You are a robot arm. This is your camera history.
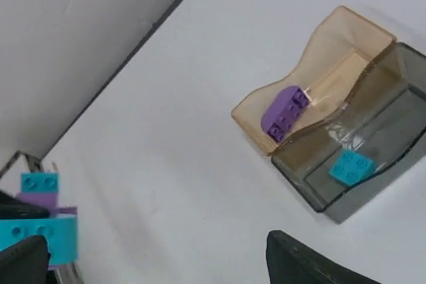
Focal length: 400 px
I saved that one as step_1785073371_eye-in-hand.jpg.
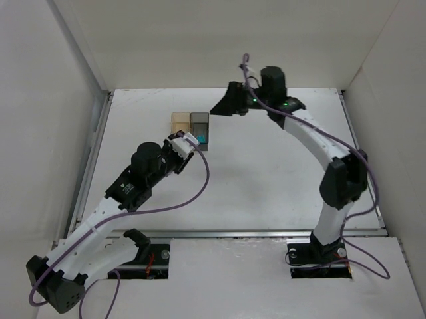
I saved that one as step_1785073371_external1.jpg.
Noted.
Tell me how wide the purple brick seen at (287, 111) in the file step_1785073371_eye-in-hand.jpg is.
Approximately 0.035 m
